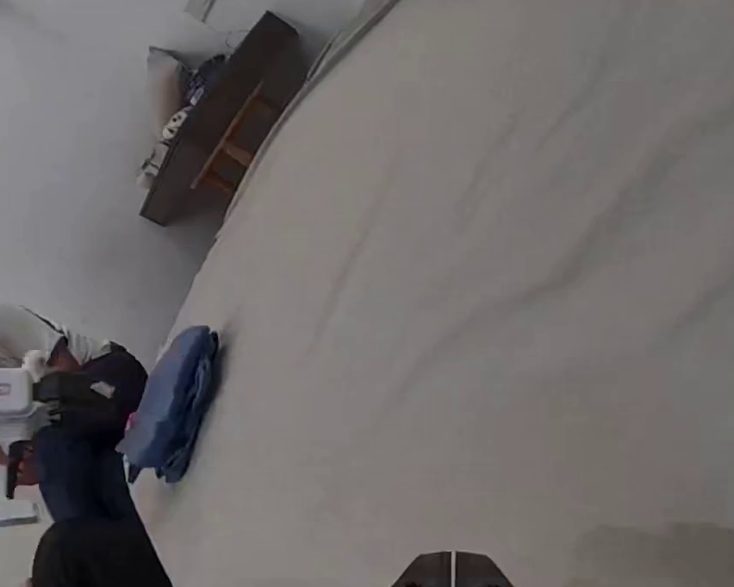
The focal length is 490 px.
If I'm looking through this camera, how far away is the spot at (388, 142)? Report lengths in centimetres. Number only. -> 48.2
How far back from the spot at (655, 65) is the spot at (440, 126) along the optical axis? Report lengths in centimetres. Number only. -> 18.0
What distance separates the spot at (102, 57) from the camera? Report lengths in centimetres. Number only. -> 205.5
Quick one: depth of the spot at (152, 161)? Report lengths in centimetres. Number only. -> 181.9
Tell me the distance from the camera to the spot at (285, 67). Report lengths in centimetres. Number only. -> 172.5
